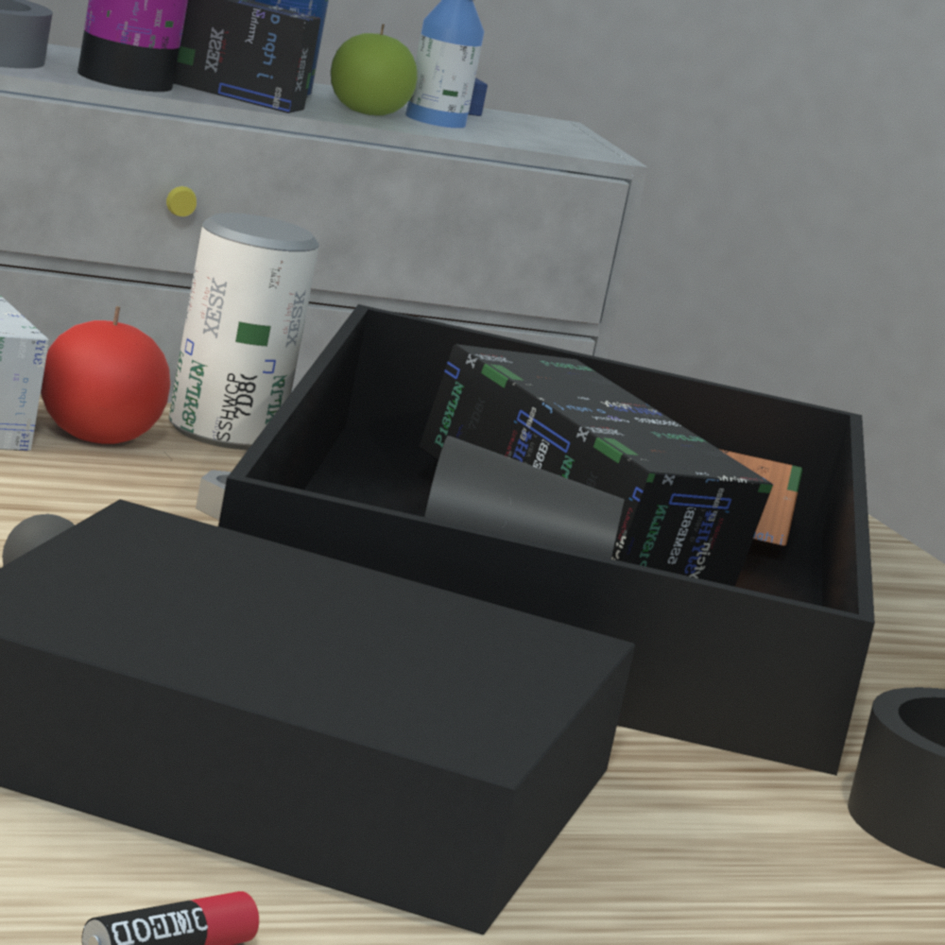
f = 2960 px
### Am I right that the spot at (x=621, y=774) is closer to the camera than the can at (x=242, y=327), or not? (Y/N)
Y

### Find the distance between the box at (x=300, y=710) and the camera.
1.13 metres

### Give me the range from the camera to the spot at (x=472, y=840).
1.10 metres

### Find the distance between the spot at (x=315, y=487) and the box at (x=300, y=710).
0.49 metres

### Distance of the spot at (x=28, y=351) from the lens?
1.56 metres

